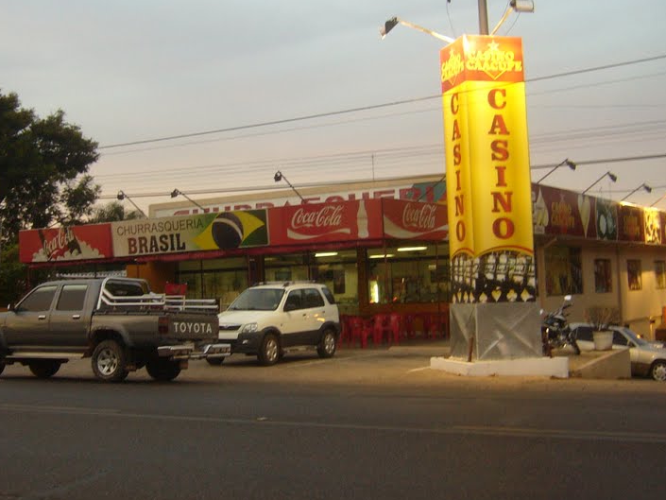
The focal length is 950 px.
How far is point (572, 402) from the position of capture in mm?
13176

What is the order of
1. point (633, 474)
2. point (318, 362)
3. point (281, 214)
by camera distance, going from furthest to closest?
point (281, 214)
point (318, 362)
point (633, 474)

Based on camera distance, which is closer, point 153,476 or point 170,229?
point 153,476

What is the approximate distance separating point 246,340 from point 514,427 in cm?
1191

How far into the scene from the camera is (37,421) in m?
11.9

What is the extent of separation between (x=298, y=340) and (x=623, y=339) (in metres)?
9.52

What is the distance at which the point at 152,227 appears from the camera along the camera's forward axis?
34.4m

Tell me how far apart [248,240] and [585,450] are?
23.7m

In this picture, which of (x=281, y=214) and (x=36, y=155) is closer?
(x=281, y=214)

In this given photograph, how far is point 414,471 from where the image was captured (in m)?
8.29

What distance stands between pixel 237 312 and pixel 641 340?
11.9 metres

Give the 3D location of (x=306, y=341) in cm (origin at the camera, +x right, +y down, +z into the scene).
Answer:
(-66, 227, 2362)

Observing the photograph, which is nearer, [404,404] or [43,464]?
[43,464]

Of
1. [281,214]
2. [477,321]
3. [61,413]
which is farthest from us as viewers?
[281,214]

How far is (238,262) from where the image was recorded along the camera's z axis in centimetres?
3556

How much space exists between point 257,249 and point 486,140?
14.5m

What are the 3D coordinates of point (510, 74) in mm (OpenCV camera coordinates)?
(3579, -3546, 19254)

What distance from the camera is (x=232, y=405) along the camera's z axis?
13.5m

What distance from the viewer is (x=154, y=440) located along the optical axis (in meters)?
10.2

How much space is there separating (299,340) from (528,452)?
14.6 meters

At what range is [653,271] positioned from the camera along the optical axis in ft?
167

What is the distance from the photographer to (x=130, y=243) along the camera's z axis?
3504cm

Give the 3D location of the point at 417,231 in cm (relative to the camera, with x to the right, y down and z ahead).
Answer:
(266, -60, 3024)
